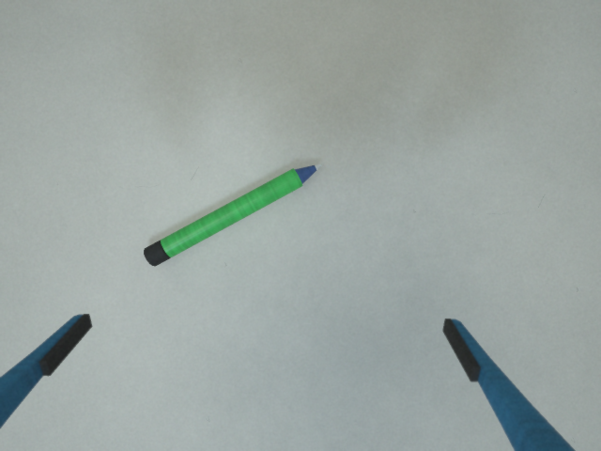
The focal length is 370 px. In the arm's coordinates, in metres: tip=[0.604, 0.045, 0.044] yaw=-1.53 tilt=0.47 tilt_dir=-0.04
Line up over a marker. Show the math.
Marker: pixel (227, 215)
Where the gripper would land: (276, 291)
Error right in the image ~ -0.026 m
Error up in the image ~ 0.041 m
Image right, in the arm's axes = (cos(yaw), sin(yaw)) = (cos(-1.53), sin(-1.53)) = (0.041, -0.999)
Image up, in the arm's axes = (-sin(yaw), cos(yaw)) = (0.999, 0.041)
Move = error right * image right + error up * image up = -0.026 * (0.041, -0.999) + 0.041 * (0.999, 0.041) = (0.040, 0.028) m
Goal = tip + move = (0.604, 0.045) + (0.040, 0.028) = (0.644, 0.073) m
Length of the move = sqrt(0.040**2 + 0.028**2) = 0.049 m
Lined up before moving (within 0.02 m)? 0.049 >= 0.02, so no
